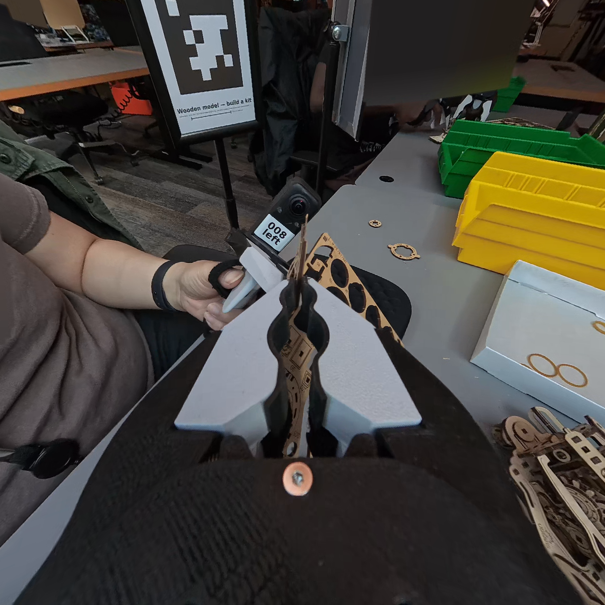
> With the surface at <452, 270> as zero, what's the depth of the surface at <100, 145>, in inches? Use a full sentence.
Behind the surface at <452, 270>, at a greater camera distance, sits the surface at <100, 145>, by 62.5 inches.
